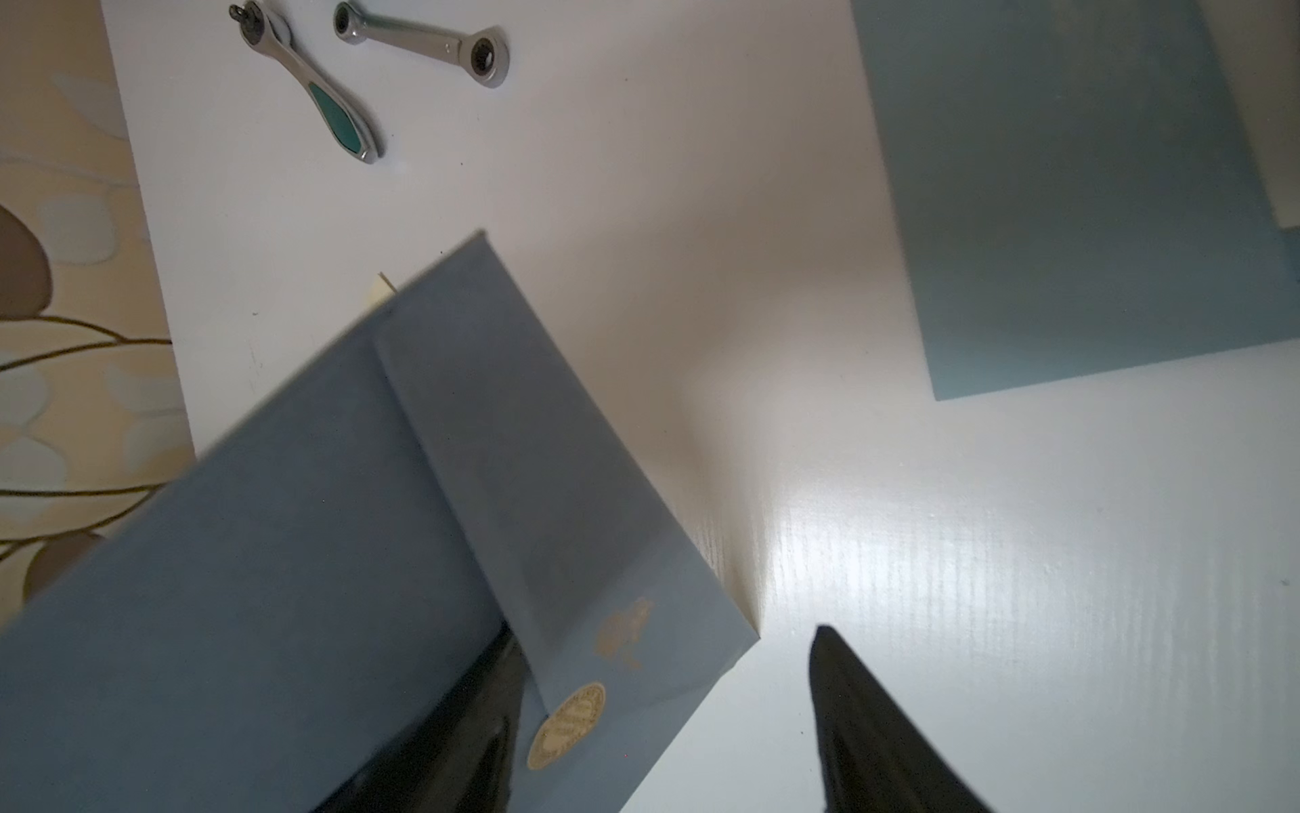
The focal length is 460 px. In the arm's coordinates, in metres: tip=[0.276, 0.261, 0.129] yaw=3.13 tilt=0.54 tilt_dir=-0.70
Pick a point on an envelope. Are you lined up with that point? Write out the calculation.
Envelope: at (282, 564)
Spot straight below the gripper: (778, 487)
Gap right in the image: about -0.045 m
Gap up in the image: about 0.029 m (measured in the arm's xy plane; from this camera angle, the point appears below the landing spot)
Image right, in the arm's axes = (cos(yaw), sin(yaw)) = (cos(3.13), sin(3.13)) = (-1.000, 0.012)
Image up, in the arm's axes = (-sin(yaw), cos(yaw)) = (-0.012, -1.000)
Move = gap right * image right + gap up * image up = -0.045 * (-1.000, 0.012) + 0.029 * (-0.012, -1.000) = (0.045, -0.030) m
Target = tip + move = (0.276, 0.261) + (0.045, -0.030) = (0.321, 0.231) m
Distance to move = sqrt(0.045^2 + (-0.030)^2) = 0.054 m
Lined up (within 0.02 m)? 0.054 >= 0.02, so no
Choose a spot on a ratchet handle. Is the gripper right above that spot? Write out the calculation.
Ratchet handle: at (309, 84)
Spot straight below the gripper: (778, 487)
Gap right in the image: about -0.309 m
Gap up in the image: about 0.212 m
Image right, in the arm's axes = (cos(yaw), sin(yaw)) = (cos(3.13), sin(3.13)) = (-1.000, 0.012)
Image up, in the arm's axes = (-sin(yaw), cos(yaw)) = (-0.012, -1.000)
Move = gap right * image right + gap up * image up = -0.309 * (-1.000, 0.012) + 0.212 * (-0.012, -1.000) = (0.306, -0.216) m
Target = tip + move = (0.276, 0.261) + (0.306, -0.216) = (0.582, 0.045) m
Distance to move = sqrt(0.306^2 + (-0.216)^2) = 0.375 m
Lined up (within 0.02 m)? 0.375 >= 0.02, so no
